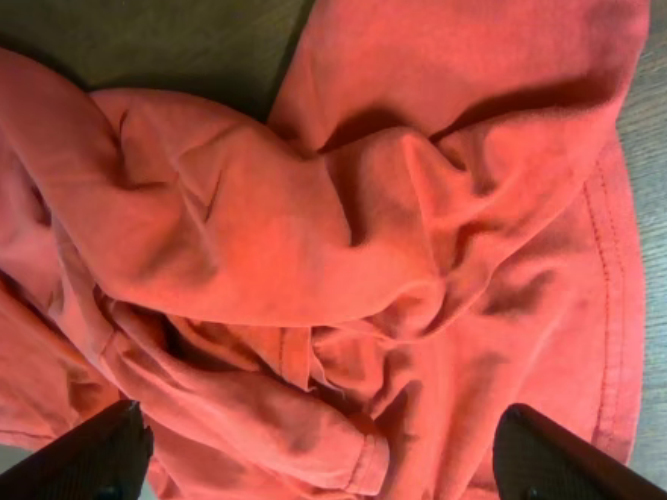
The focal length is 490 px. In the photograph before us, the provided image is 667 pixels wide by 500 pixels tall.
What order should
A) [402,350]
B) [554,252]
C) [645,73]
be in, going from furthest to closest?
[402,350]
[554,252]
[645,73]

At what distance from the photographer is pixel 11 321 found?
0.287 meters

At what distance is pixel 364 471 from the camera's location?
0.784ft

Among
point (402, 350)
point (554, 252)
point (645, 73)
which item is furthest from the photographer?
point (402, 350)

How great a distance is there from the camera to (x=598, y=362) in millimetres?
216

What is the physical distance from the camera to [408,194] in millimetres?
192

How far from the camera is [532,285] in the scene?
0.208m

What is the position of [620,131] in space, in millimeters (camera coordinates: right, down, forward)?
(107, -44, 184)

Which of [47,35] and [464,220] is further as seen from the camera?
[47,35]

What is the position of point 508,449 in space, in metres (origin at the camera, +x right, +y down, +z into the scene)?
(0.032, 0.037, 0.091)

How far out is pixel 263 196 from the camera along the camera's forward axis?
0.657 feet

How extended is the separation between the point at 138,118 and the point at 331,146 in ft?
0.285

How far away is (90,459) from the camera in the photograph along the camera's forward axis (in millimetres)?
72

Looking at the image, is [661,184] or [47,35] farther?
[47,35]

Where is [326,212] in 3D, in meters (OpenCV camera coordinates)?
(-0.003, -0.015, 0.200)

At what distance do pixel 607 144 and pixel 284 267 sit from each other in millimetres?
132

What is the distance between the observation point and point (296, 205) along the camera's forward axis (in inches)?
7.87

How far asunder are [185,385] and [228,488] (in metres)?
0.084

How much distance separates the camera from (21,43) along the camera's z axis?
0.783 ft

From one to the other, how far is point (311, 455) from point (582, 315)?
0.135 m

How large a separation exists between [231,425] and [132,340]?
0.204 feet

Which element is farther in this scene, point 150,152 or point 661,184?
point 150,152

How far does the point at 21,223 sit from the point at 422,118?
0.201 metres
